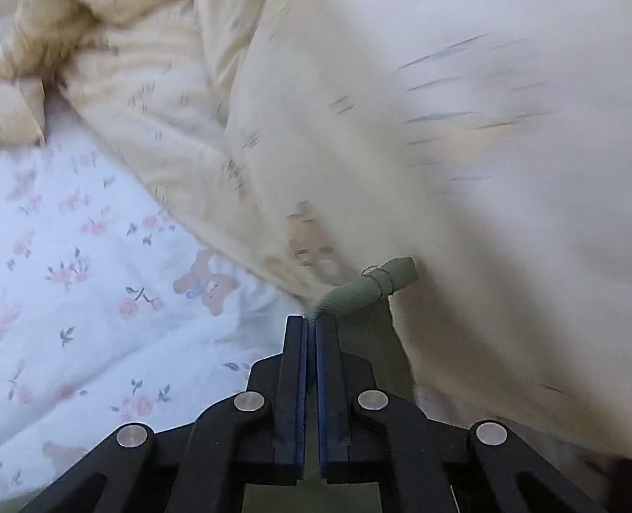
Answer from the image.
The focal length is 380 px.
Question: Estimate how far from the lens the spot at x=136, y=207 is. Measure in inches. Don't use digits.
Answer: Fifteen inches.

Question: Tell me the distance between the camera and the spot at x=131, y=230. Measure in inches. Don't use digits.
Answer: Fourteen inches.

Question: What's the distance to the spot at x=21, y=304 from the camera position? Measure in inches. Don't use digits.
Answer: Twelve inches.

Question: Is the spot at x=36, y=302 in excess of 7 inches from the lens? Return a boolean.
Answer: True

